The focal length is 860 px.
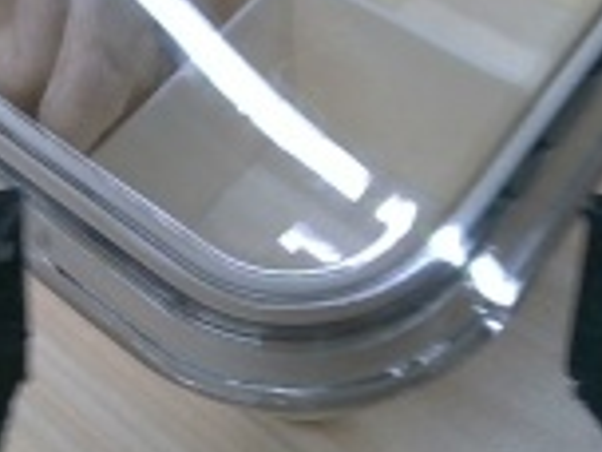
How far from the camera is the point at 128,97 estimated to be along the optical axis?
5.55 inches

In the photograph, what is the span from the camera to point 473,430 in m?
0.170

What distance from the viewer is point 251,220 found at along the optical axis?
0.188 m

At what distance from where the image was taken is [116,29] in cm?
13.8

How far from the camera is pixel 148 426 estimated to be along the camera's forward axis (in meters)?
0.171

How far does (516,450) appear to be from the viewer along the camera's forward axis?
0.552 ft

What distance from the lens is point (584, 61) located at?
124 mm

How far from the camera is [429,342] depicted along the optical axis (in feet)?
0.371

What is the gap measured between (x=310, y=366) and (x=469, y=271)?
0.024 meters

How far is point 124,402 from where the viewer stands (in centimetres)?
17.3

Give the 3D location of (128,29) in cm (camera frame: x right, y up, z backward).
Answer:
(-2.9, 3.3, -14.0)

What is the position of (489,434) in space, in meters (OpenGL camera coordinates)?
(0.035, -0.039, -0.170)

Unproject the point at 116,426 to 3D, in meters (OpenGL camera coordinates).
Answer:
(-0.037, -0.040, -0.171)
